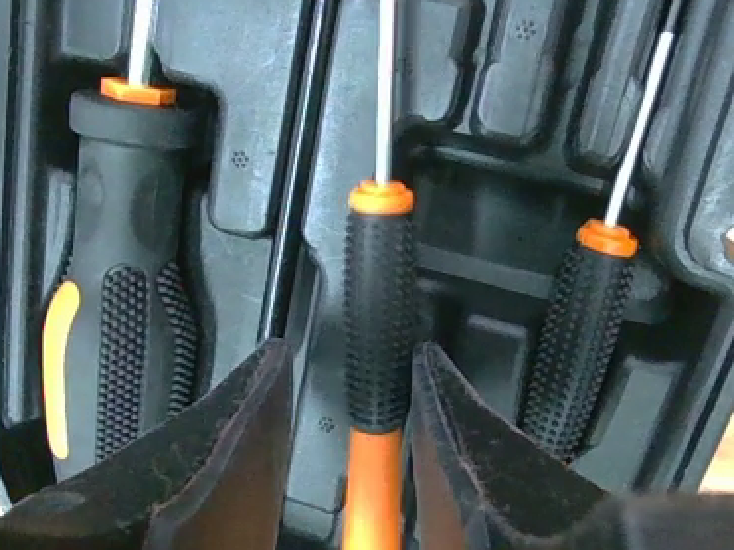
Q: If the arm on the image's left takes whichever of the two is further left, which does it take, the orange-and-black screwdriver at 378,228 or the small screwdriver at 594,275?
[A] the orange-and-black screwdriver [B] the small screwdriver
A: [A] the orange-and-black screwdriver
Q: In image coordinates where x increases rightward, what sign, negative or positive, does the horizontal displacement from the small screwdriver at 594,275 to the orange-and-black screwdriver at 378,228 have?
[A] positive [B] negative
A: [B] negative
